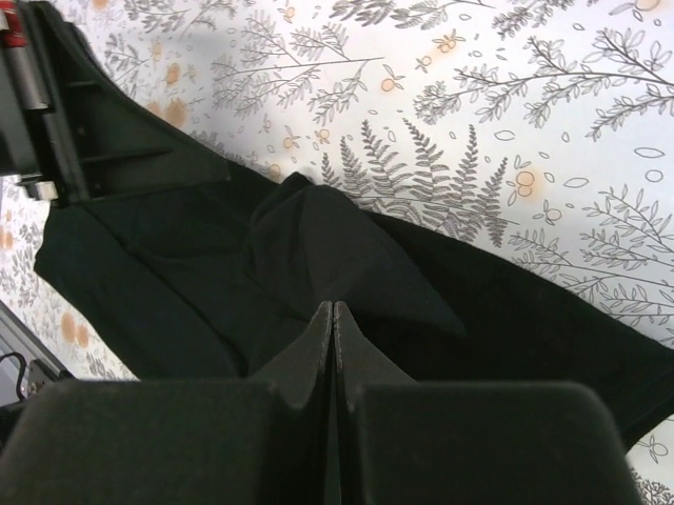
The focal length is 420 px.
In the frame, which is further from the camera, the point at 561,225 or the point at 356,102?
the point at 356,102

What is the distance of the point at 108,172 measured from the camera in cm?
23.0

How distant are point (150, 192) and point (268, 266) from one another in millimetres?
88

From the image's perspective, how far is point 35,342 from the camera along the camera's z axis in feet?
1.955

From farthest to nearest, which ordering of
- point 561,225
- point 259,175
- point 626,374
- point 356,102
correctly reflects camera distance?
point 259,175
point 356,102
point 561,225
point 626,374

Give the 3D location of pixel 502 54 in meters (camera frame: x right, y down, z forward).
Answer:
(0.091, -0.112, 0.226)

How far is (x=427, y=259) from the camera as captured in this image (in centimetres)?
24.5

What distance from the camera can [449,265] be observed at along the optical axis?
23.8cm

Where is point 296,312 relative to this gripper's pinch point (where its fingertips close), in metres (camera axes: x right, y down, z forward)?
(-0.027, 0.019, 0.134)

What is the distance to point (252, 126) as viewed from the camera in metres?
0.334

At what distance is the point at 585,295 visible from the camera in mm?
209

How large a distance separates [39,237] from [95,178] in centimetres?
44.6

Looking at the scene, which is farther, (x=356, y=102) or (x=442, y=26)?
(x=356, y=102)

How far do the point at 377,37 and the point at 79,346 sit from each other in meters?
0.500

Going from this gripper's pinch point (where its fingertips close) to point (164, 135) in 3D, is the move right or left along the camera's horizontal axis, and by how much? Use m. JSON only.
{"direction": "left", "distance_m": 0.098}

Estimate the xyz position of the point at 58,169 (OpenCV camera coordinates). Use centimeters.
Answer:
(-14.6, -4.6, 21.5)

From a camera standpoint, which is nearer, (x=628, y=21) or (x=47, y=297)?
(x=628, y=21)

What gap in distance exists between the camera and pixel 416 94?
0.837 ft

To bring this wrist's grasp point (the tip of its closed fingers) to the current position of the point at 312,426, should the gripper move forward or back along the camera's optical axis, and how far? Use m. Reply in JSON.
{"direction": "back", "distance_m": 0.100}

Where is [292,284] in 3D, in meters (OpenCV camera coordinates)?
(-0.030, 0.018, 0.275)

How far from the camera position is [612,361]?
19.1 cm

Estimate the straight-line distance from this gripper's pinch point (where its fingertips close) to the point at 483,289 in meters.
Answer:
0.112

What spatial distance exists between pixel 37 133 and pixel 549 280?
10.88 inches

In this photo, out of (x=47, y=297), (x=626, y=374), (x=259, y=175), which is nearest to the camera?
(x=626, y=374)

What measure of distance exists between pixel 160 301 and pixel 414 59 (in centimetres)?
31.2

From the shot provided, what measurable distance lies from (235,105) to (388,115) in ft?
0.476

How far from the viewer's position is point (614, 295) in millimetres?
202
